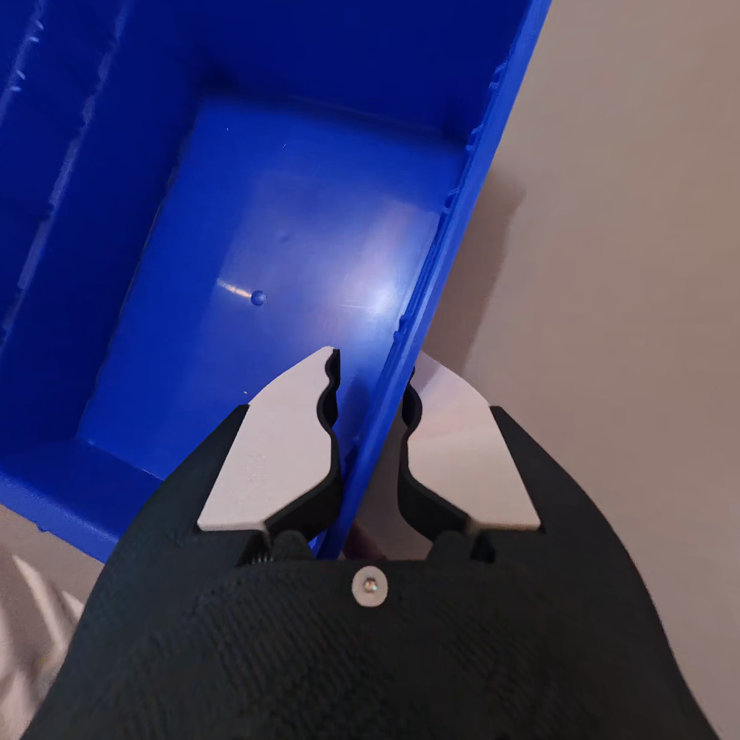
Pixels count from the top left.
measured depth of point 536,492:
0.069 meters.
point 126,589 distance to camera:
0.053 meters.
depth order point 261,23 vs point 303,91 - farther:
Point 303,91.
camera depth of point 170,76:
0.184 meters.
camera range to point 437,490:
0.069 meters.
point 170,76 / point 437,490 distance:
0.268 meters.
